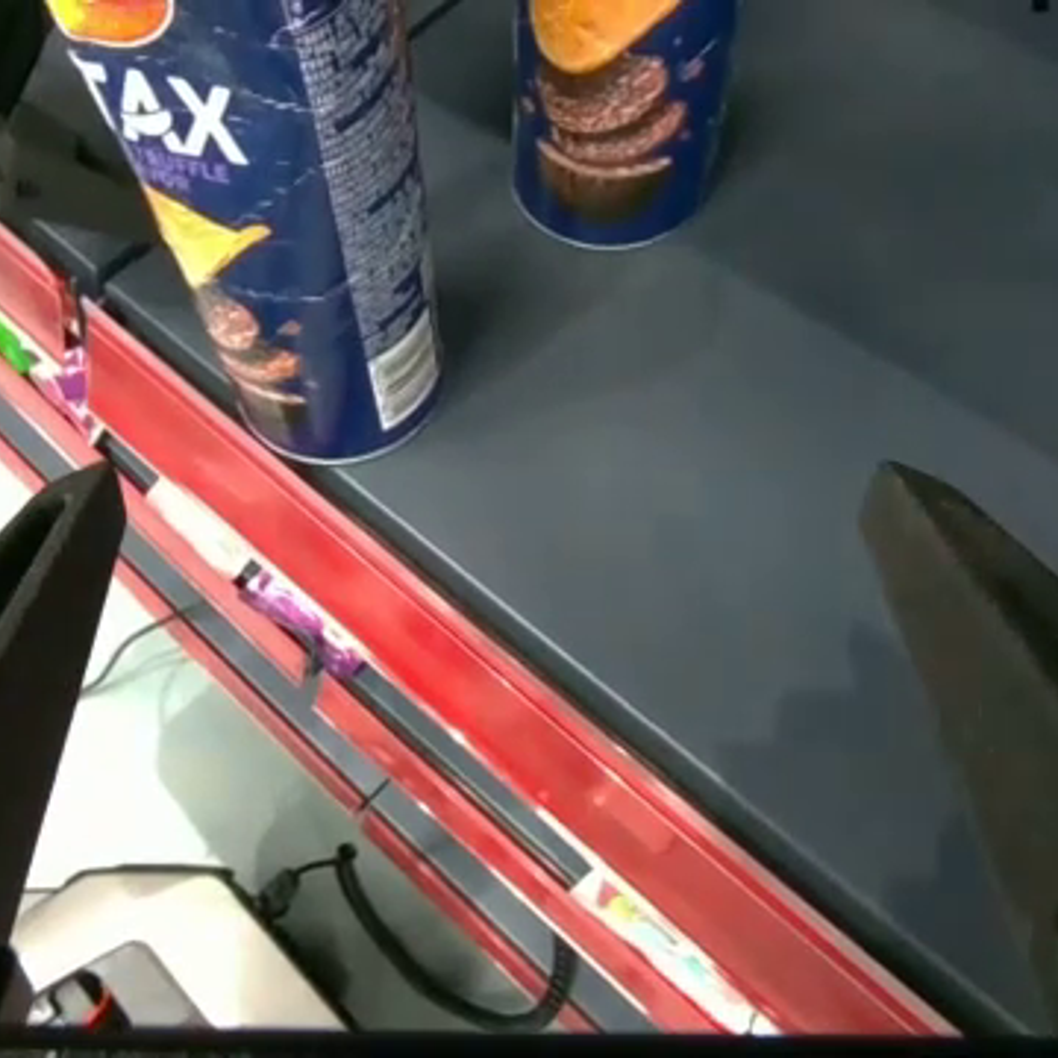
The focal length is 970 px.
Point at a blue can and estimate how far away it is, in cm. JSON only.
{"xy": [624, 60], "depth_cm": 25.3}
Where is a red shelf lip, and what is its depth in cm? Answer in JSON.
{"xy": [780, 950], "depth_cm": 23.2}
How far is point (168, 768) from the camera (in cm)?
117.5
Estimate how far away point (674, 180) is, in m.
0.296
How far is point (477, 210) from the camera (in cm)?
33.1
